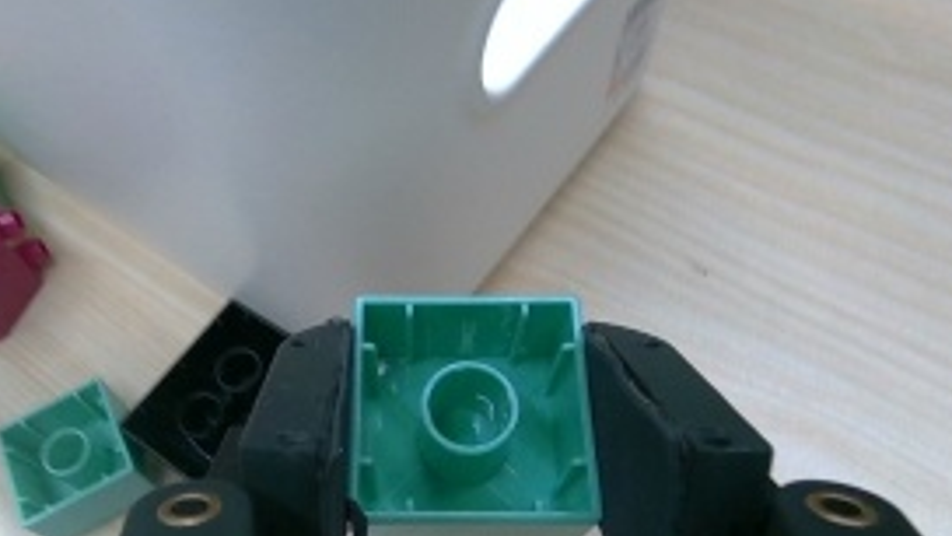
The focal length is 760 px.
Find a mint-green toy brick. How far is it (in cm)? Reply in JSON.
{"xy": [78, 481], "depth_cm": 20.4}
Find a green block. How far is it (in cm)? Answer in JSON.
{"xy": [442, 485], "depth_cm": 9.7}
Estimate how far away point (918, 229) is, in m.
0.23
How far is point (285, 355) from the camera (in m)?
0.09
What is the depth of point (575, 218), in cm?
24.9
